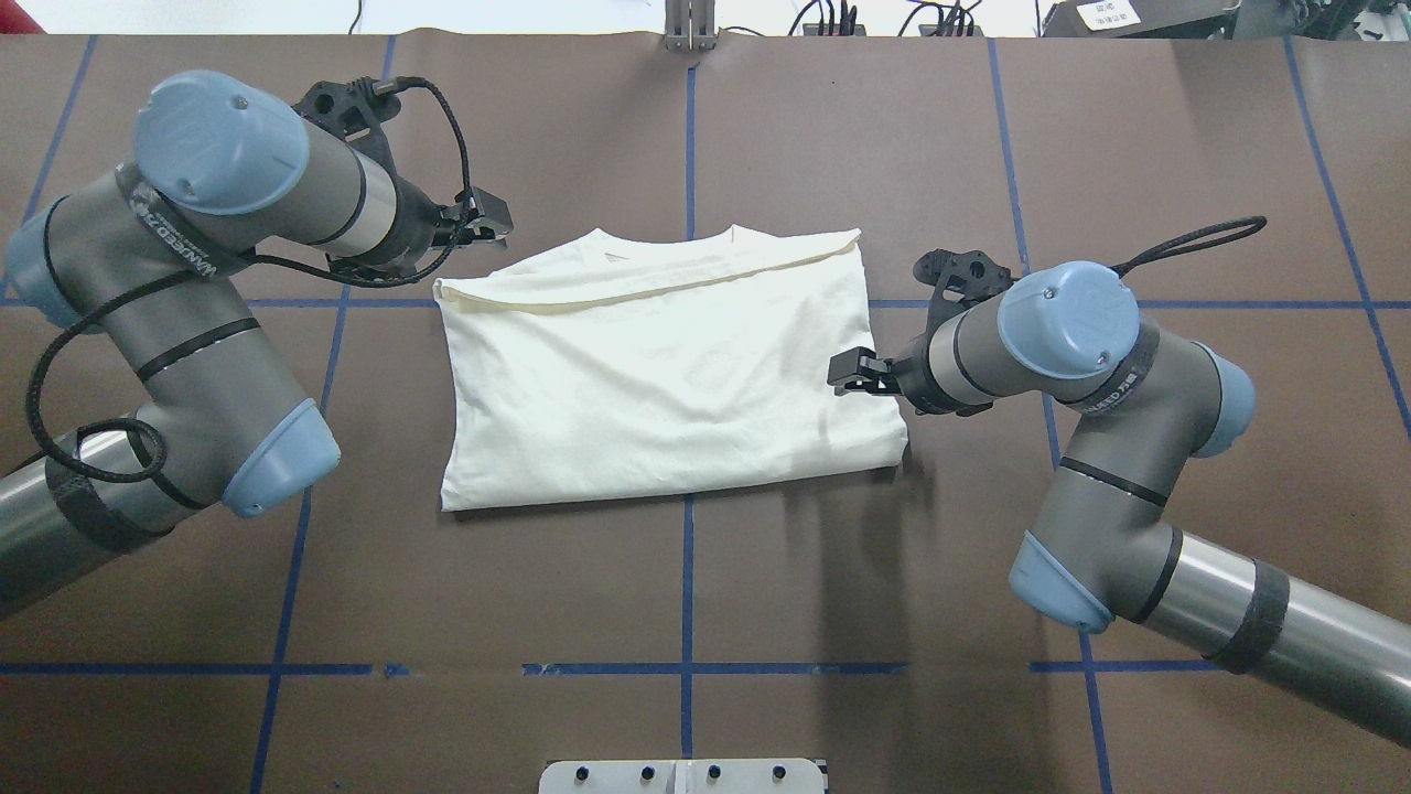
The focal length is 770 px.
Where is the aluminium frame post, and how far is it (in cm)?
(689, 24), 99.1 cm
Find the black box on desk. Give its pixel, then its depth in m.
(1064, 19), 1.123 m
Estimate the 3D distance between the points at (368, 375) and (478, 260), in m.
0.184
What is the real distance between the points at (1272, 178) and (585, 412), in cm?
90.4
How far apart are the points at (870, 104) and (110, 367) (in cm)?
95.5
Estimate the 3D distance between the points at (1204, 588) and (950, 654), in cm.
29.3
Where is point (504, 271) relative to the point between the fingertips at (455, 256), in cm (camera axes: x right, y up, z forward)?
0.1, 1.3, 17.0
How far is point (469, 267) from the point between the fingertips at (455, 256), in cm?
18.7
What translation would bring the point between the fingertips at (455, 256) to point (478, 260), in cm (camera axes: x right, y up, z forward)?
-3.4, 2.9, 18.7
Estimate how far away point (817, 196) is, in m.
0.948
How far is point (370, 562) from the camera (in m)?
0.790
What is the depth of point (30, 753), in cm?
71.5
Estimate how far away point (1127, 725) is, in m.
0.744
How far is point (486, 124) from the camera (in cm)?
98.4
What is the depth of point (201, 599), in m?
0.771
